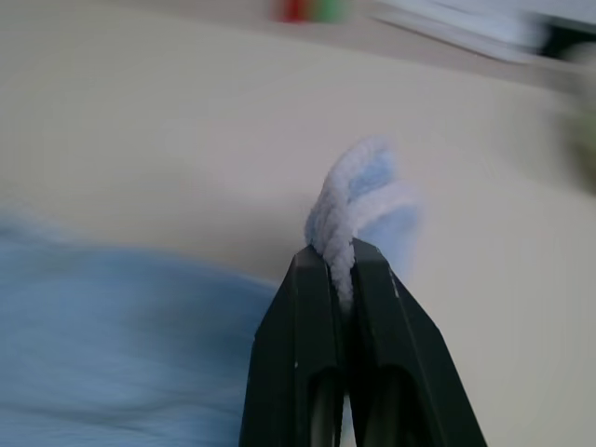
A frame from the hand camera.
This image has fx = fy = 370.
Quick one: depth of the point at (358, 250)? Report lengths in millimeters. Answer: 77mm
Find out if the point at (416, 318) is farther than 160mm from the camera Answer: no
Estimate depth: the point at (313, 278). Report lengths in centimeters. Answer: 7.0cm
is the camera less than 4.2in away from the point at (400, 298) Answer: yes
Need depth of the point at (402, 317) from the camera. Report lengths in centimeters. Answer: 6.3cm
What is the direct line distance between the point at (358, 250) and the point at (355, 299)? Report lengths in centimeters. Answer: 1.2cm
